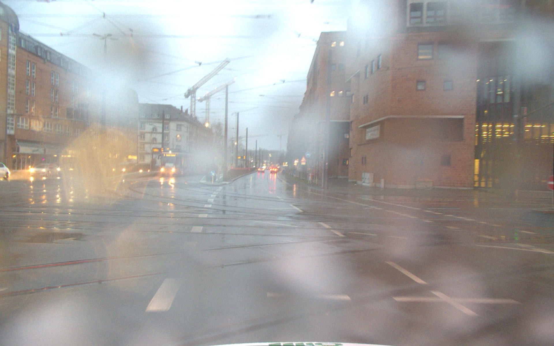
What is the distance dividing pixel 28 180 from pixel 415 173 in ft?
110

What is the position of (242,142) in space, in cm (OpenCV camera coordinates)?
(-314, -213, 3707)

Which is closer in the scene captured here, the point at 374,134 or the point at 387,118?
the point at 387,118

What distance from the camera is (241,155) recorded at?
37046 mm

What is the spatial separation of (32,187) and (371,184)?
102 feet

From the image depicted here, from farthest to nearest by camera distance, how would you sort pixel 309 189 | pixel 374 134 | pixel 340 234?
1. pixel 309 189
2. pixel 374 134
3. pixel 340 234

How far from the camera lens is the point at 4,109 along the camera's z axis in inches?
2559

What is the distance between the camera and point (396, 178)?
43.9 meters

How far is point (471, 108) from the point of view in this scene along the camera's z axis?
4240 centimetres

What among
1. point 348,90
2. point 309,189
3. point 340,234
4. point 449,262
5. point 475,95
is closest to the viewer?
point 449,262

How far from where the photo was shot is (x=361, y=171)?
54.4 meters

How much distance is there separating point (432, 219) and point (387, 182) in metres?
29.6

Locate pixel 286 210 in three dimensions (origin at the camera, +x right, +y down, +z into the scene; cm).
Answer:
(19, 144, 1723)

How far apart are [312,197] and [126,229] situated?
4699cm

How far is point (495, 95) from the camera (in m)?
41.7

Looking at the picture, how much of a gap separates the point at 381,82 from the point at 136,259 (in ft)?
139

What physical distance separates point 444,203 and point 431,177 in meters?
2.55

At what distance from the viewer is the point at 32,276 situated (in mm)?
6635

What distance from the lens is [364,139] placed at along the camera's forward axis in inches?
2141

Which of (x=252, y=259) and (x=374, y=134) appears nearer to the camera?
(x=252, y=259)

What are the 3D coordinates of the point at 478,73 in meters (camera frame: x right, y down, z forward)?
(18.08, -8.48, 42.77)

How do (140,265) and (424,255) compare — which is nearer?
(140,265)

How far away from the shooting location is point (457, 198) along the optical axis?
140ft
